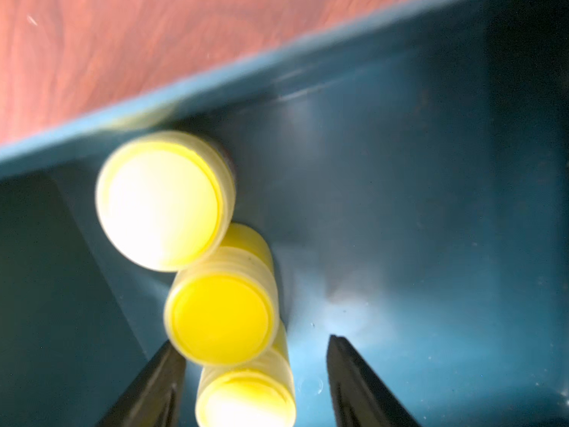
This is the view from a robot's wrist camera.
Prompt: What would it take, sideways and vertically, for the arm to point at the open blue drawer at 458,182? Give it in cm. Count left and up as positive.
Response: [-7.8, 5.2]

Prompt: Along the viewing direction, how far away is the open blue drawer at 458,182? Give it in cm.
Response: 10.0

